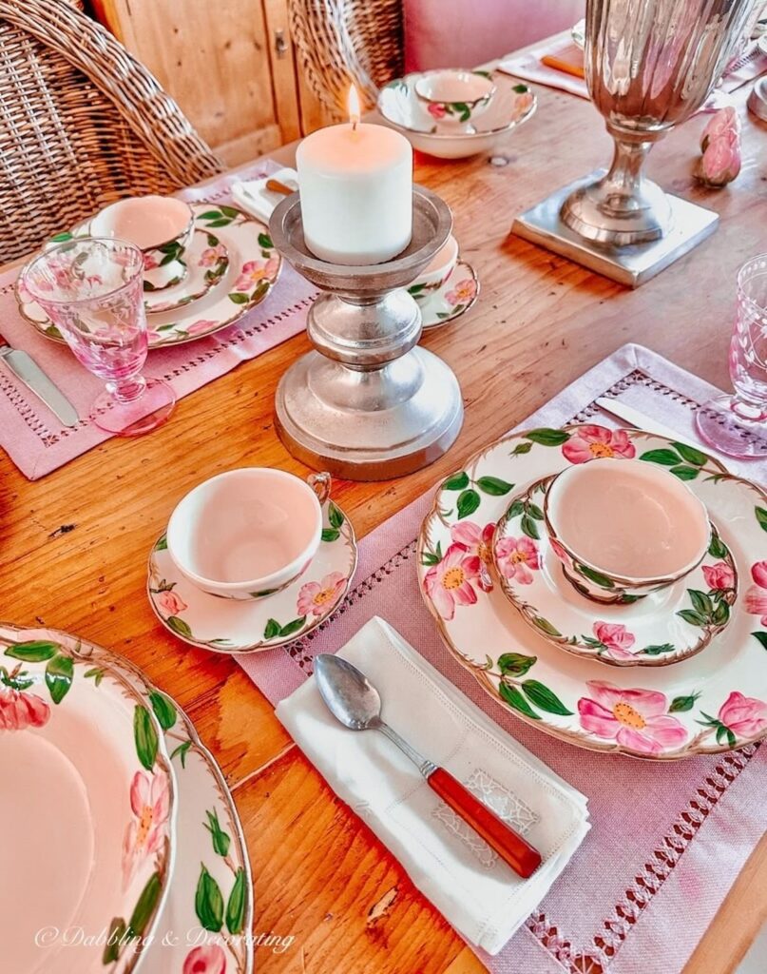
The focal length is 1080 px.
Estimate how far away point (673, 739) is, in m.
0.606
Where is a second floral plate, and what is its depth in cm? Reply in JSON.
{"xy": [261, 612], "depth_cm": 68.2}
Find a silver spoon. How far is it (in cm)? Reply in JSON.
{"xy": [450, 791], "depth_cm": 60.0}
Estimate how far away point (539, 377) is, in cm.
85.9
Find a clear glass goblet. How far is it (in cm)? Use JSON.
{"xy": [104, 326], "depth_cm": 77.8}
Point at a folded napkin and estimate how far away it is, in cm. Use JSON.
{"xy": [413, 801], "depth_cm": 60.8}
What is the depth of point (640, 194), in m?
0.986
